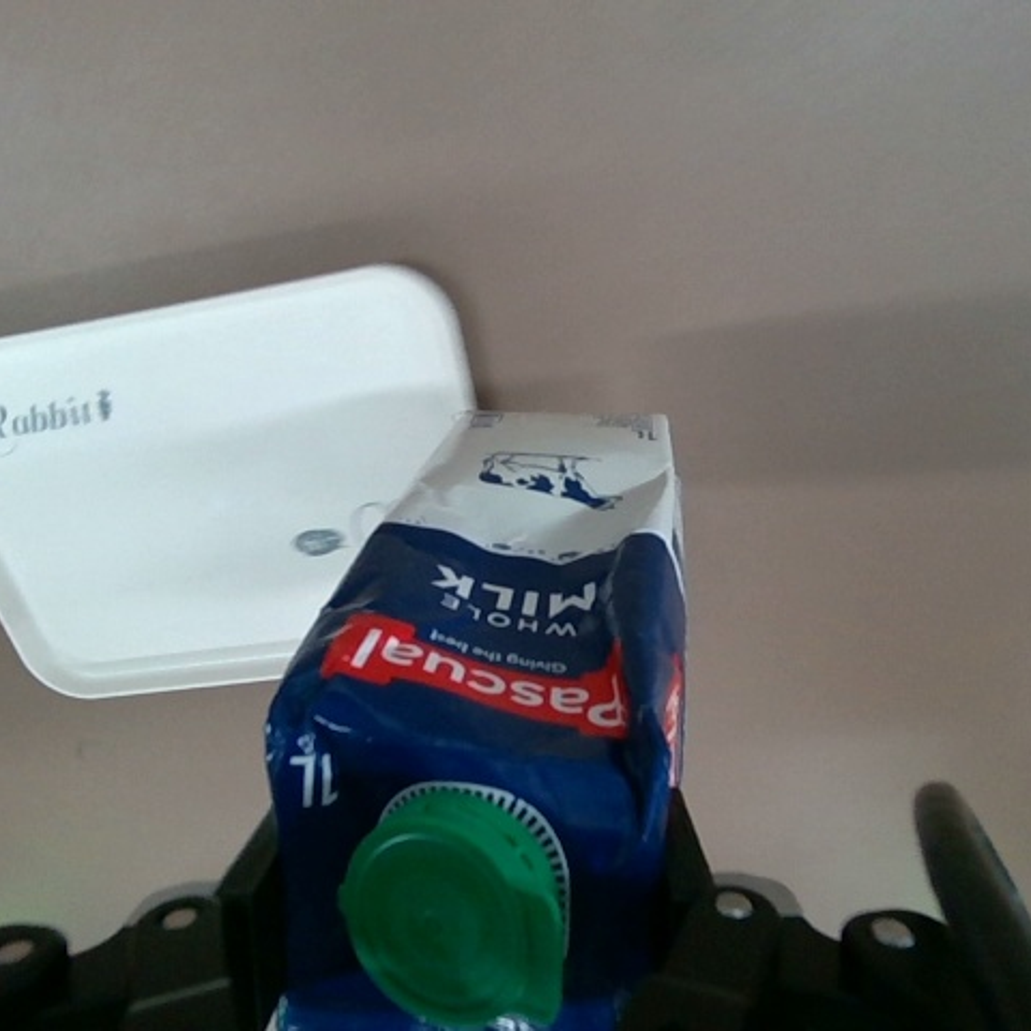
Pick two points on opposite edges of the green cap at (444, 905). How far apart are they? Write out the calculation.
Real span ≈ 3.2 cm
Endpoints: (340, 905), (563, 905)
Apparent span = 563 - 340 = 223 px
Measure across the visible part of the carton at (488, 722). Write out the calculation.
Real span ≈ 6.6 cm
Endpoints: (267, 722), (684, 722)
Apparent span = 684 - 267 = 417 px
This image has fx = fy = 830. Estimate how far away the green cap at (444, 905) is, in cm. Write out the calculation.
Depth = focal length · real span / apparent span = 830 · 3.2 / 223 = 11.9 cm
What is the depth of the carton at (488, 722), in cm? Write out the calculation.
Depth = focal length · real span / apparent span = 830 · 6.6 / 417 = 13.1 cm
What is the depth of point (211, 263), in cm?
39.7
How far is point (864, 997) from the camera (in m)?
0.099
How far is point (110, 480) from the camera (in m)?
0.448
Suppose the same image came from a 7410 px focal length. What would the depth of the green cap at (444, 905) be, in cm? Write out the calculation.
Depth = focal length · real span / apparent span = 7410 · 3.2 / 223 = 106.3 cm
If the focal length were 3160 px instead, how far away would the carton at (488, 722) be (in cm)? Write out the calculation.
Depth = focal length · real span / apparent span = 3160 · 6.6 / 417 = 50.0 cm
